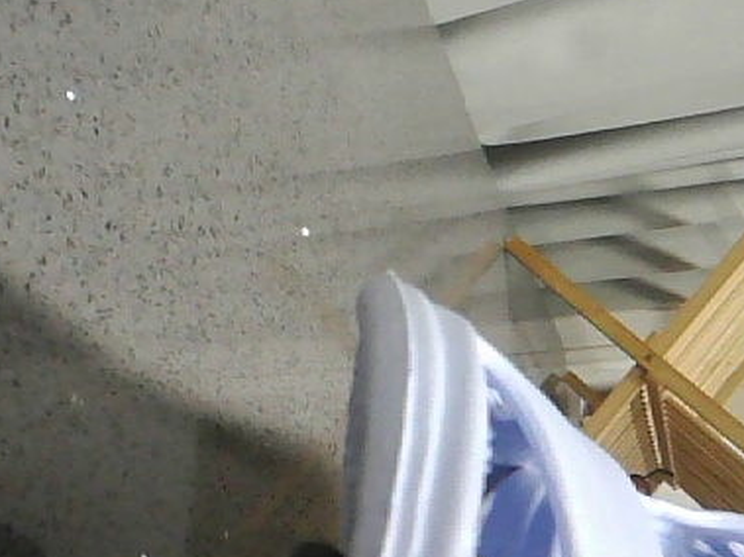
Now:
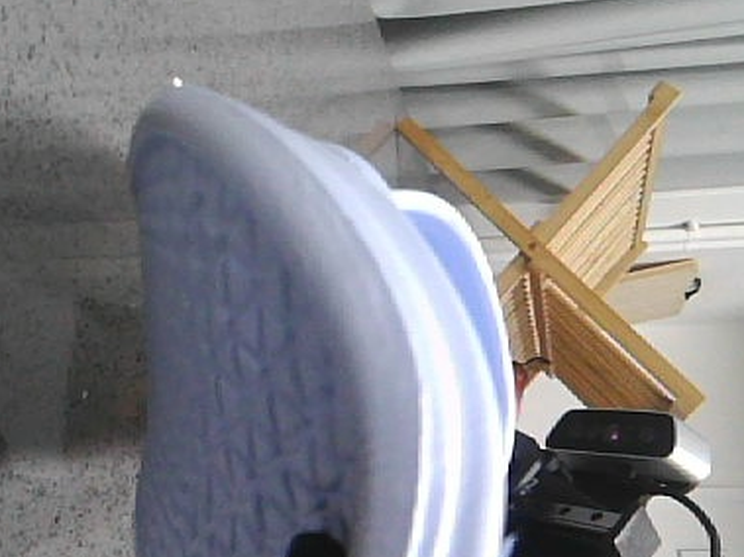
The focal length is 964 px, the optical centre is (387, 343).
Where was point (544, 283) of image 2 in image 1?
[663, 394]
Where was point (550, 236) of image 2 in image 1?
[666, 346]
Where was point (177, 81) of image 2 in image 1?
[305, 230]
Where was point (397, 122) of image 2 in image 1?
[506, 241]
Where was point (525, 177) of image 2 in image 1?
[636, 287]
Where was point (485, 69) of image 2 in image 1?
[592, 185]
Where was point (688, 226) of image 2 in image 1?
out of view
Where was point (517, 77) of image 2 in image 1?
[624, 192]
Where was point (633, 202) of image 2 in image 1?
out of view
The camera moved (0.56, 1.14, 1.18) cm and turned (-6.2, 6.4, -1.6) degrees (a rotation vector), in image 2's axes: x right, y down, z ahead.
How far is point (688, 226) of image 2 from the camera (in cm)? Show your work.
Match in image 1: out of view, so can't triangulate
Depth ≈ 153.1 cm
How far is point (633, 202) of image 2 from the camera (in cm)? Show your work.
Match in image 1: out of view, so can't triangulate
Depth ≈ 124.7 cm
